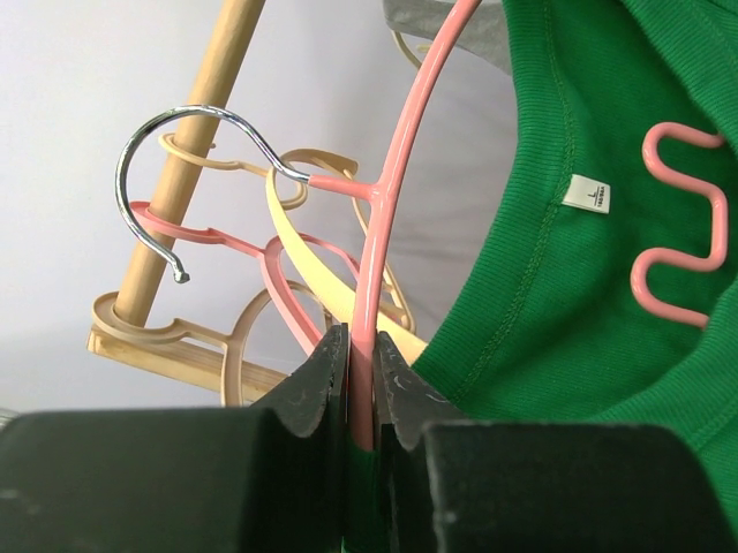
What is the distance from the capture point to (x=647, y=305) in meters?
0.157

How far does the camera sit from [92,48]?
1.814 feet

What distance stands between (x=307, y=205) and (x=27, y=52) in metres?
0.381

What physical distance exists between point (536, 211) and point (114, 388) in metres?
0.681

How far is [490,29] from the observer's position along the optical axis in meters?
0.459

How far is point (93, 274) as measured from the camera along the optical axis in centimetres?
60.9

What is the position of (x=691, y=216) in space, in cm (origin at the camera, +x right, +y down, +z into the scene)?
(12.3, -2.5, 17.1)

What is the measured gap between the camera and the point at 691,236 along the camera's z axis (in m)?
0.171

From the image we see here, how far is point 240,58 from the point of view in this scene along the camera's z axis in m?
0.354

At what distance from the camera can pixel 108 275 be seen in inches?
24.17

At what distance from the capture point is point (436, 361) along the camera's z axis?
14.7 centimetres

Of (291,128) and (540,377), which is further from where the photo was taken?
(291,128)

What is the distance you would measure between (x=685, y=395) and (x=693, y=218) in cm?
6.9

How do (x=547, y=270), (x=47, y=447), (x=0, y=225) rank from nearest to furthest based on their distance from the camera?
(x=47, y=447) → (x=547, y=270) → (x=0, y=225)

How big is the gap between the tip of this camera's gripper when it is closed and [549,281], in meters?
0.068

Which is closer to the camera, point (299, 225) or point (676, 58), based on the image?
point (676, 58)

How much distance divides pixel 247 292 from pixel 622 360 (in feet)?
1.854

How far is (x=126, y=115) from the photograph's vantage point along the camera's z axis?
57.6 centimetres

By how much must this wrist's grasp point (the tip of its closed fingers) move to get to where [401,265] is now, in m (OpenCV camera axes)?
(0.050, -0.043, 0.551)

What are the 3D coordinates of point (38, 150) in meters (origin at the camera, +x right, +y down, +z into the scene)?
(-0.421, -0.166, 0.564)

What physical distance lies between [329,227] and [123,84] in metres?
0.319

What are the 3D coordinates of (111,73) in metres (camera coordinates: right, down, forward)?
(-0.328, -0.263, 0.562)

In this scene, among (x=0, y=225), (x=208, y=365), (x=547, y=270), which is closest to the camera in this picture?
(x=547, y=270)

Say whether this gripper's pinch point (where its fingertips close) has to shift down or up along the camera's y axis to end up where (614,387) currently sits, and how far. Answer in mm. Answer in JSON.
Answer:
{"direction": "down", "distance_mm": 20}

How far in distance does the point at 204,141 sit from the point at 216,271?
313 mm

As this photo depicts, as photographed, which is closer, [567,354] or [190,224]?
[567,354]

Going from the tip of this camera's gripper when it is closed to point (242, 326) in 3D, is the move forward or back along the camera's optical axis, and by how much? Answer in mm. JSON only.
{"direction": "forward", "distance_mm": 293}
